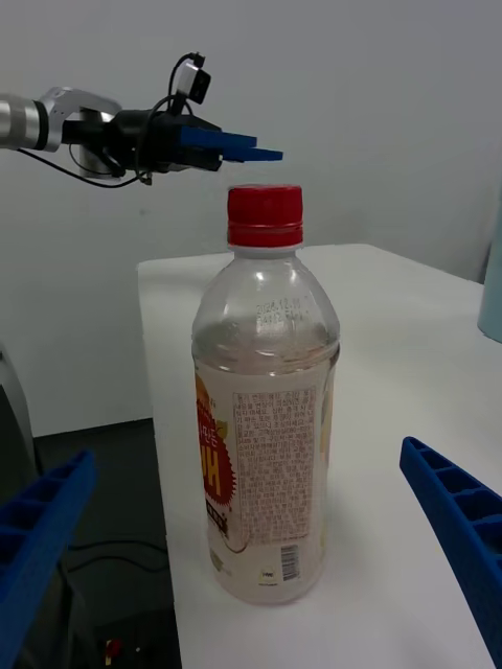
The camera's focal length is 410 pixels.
### Next: the spot at x=206, y=487 or the spot at x=448, y=68, which is closer to the camera?
the spot at x=206, y=487

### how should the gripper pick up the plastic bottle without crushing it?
gently, around its sides

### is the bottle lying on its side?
no, it's upright

### For this image, determine the depth of the point seen at x=265, y=418. Give it in cm.
about 17.2 cm

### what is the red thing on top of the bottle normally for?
it's a cap that seals the bottle so the drink doesn't spill.

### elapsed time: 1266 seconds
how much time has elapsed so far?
1266 seconds have elapsed so far.

